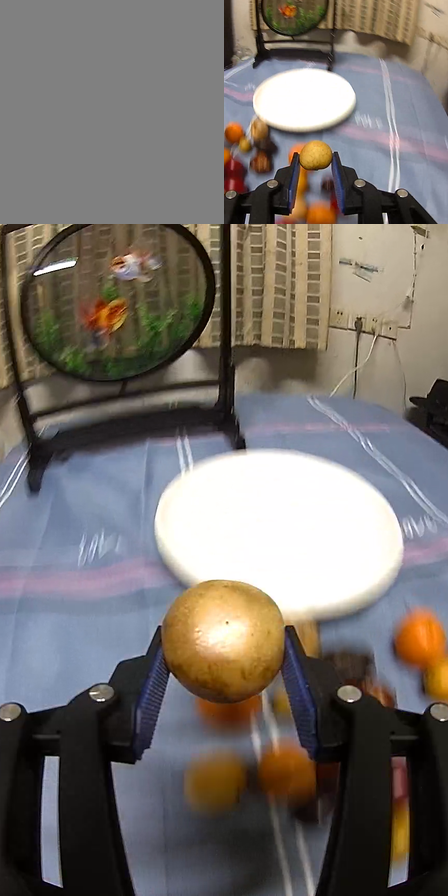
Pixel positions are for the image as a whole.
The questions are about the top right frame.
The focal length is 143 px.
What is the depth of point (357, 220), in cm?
16.6
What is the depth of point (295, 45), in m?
1.177
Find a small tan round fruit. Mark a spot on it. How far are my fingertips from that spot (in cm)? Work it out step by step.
Where the fingertips would meet: at (317, 159), depth ≈ 12.9 cm
Small tan round fruit: at (316, 155), depth ≈ 10.8 cm
Ahead = object depth - fingertip depth = 10.8 - 12.9 = -2.1 cm
Right of the fingertips ≈ -0.1 cm
Down from the fingertips ≈ -0.9 cm
Distance = √(ahead² + right² + down²) = √((-2.1)² + (-0.1)² + (-0.9)²) = 2.3 cm
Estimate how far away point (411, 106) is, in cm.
35.0
